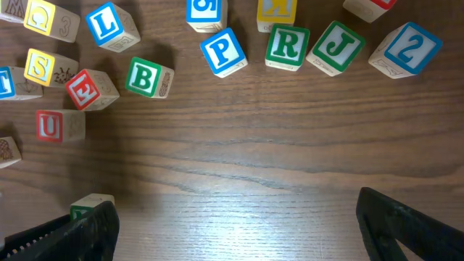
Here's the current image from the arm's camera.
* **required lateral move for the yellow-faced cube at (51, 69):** Left
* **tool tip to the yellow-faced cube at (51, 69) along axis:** 155 millimeters
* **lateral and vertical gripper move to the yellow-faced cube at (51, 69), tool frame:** Left by 173 millimeters; up by 31 millimeters
